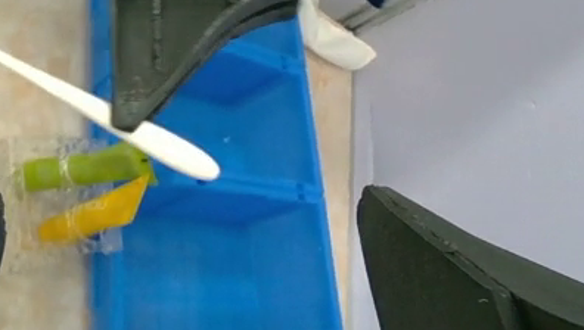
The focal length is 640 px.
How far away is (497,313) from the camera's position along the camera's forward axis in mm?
86

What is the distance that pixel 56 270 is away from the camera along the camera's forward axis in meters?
0.577

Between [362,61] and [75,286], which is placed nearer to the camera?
[75,286]

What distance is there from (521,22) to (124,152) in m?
0.608

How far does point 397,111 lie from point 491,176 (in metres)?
0.199

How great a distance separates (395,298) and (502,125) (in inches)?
30.29

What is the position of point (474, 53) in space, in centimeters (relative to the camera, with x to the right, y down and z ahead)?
(24.9, -15.7, 92.0)

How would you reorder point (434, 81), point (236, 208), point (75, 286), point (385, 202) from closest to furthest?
point (385, 202), point (75, 286), point (236, 208), point (434, 81)

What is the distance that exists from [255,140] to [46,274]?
30.1 centimetres

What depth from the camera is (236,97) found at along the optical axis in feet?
2.550

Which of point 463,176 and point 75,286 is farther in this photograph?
point 463,176

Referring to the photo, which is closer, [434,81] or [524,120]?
[524,120]

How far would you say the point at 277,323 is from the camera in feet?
2.320

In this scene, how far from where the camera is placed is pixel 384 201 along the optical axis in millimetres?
136

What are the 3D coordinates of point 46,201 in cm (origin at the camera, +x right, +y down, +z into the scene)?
(-23.3, 3.5, 58.5)

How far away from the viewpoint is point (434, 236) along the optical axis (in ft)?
0.380

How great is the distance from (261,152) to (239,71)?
0.350ft

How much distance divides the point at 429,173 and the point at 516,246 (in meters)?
0.163

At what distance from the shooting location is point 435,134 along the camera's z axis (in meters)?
0.920

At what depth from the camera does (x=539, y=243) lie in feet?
2.500

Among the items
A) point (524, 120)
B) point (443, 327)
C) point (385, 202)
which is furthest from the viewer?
point (524, 120)

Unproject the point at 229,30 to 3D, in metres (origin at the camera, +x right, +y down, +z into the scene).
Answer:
(-0.033, -0.071, 0.331)

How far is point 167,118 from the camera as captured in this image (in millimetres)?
721
